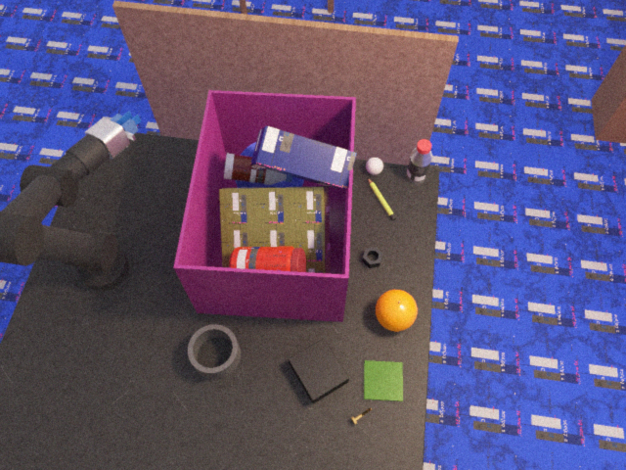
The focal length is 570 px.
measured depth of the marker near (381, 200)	1.29 m
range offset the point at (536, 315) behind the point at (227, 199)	0.73 m
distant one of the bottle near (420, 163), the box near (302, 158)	The bottle
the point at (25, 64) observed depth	2.39 m
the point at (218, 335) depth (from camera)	1.14 m
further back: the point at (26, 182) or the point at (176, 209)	The point at (176, 209)
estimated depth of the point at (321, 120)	1.22 m
